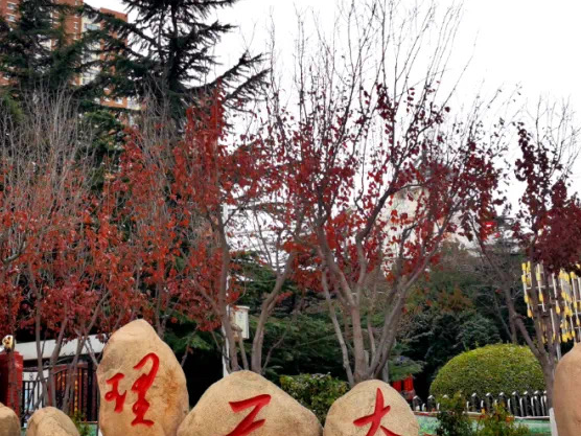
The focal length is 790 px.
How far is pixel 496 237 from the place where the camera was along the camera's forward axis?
18.9 m

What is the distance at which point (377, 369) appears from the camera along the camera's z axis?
968 cm

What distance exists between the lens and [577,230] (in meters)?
10.3

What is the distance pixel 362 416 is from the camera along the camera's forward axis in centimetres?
819

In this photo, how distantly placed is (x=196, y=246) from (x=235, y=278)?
0.95m

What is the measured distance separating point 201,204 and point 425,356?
1909 centimetres

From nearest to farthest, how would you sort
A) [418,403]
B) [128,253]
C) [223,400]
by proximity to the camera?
[223,400], [128,253], [418,403]

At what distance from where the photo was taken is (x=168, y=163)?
12.0m

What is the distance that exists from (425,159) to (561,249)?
2.10 m

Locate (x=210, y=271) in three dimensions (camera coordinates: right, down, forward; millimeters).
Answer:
(-1126, 746, 10996)

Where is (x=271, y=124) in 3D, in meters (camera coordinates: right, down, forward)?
(-0.26, -1.18, 10.07)

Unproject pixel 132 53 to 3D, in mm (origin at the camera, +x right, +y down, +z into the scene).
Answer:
(-3468, -3596, 17011)

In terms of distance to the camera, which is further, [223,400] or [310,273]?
[310,273]

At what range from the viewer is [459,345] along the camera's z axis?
26.0 m

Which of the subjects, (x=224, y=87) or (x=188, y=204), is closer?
(x=188, y=204)

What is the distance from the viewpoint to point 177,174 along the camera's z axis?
35.5 ft

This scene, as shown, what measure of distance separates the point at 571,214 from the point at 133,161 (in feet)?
20.7

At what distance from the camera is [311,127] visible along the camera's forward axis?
9.55 meters

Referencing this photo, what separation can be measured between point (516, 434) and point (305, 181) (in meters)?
4.01

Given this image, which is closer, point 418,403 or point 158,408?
point 158,408

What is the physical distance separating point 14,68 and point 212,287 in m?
9.48

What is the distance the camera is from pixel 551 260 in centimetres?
1051

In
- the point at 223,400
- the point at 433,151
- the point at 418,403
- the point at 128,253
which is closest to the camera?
the point at 223,400
